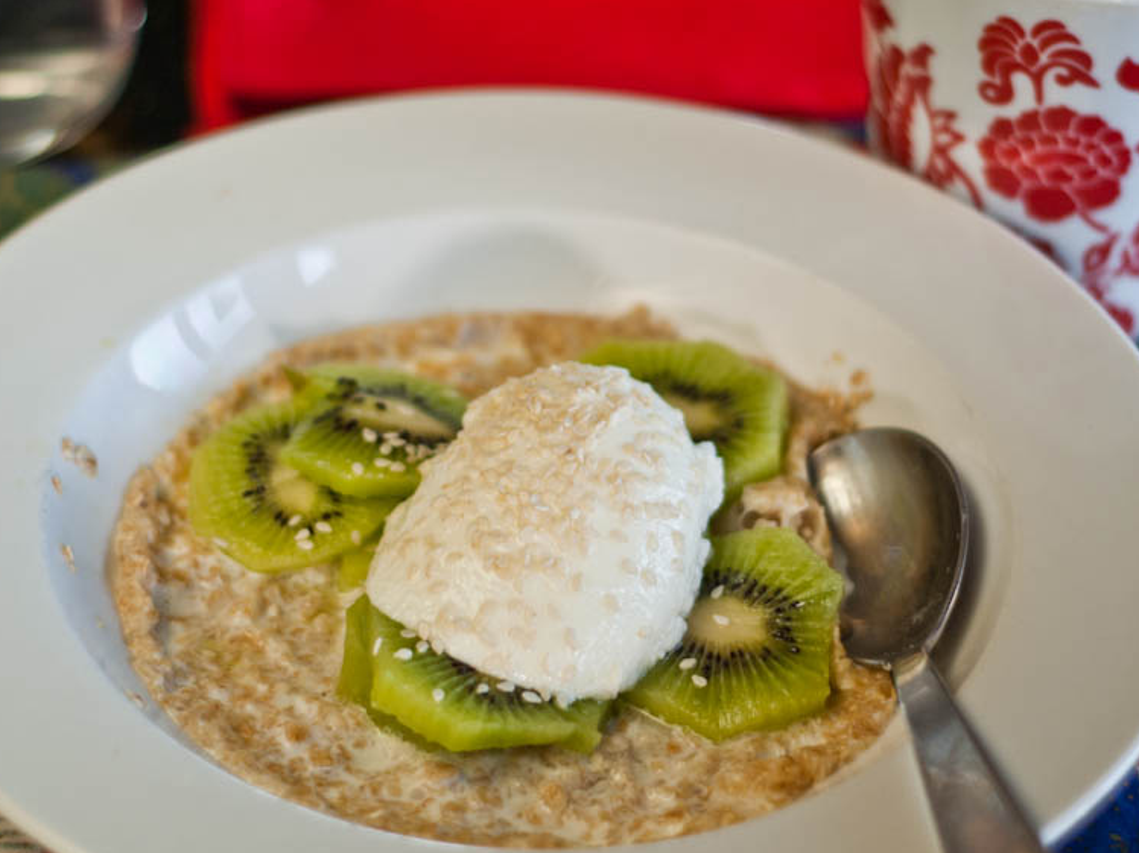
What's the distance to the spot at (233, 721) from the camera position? The depth is 388mm.
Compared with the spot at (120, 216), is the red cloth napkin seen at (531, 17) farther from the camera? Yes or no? yes
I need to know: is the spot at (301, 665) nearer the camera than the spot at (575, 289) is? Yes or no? yes
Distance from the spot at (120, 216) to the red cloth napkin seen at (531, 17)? Roughly 141mm.
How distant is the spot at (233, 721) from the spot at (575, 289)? I'd say 123mm.
